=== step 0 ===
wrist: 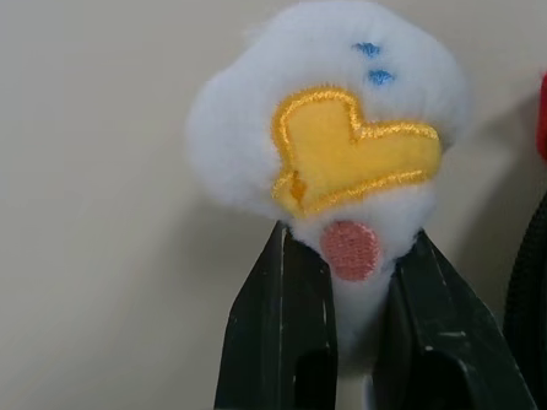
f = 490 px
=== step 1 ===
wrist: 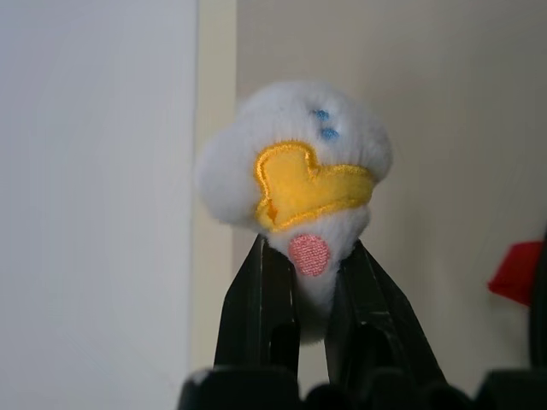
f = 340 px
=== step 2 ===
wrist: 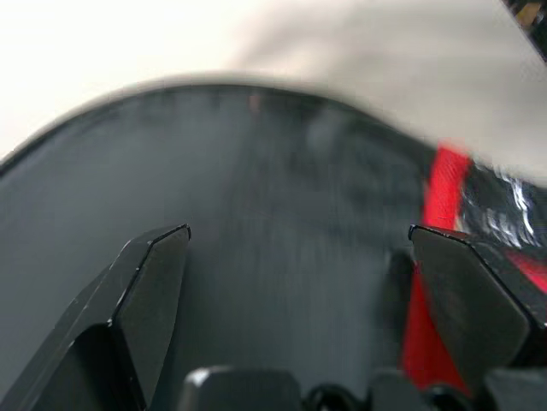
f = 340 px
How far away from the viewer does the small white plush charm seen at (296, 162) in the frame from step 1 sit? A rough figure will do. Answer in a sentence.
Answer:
The small white plush charm seen at (296, 162) in the frame from step 1 sits about 7 cm away.
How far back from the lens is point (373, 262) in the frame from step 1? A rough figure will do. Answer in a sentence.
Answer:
Its depth is about 7 cm.
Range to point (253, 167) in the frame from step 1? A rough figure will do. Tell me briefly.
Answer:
Maybe 7 cm.
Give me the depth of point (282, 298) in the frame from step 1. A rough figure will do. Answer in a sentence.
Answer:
It's roughly 6 cm from the lens.
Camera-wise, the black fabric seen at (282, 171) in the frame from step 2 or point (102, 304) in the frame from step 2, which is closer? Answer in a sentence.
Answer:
I'd say point (102, 304) in the frame from step 2.
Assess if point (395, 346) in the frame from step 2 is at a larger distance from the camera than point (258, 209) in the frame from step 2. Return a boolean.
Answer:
false
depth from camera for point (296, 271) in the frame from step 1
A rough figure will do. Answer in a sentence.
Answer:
I'd estimate 7 cm.
